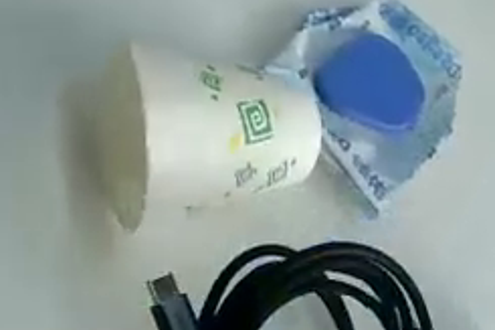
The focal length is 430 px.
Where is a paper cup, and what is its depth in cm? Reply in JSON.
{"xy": [194, 136], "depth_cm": 14.4}
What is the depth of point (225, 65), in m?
0.17
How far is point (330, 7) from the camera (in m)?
0.32
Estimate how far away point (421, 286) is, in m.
0.22
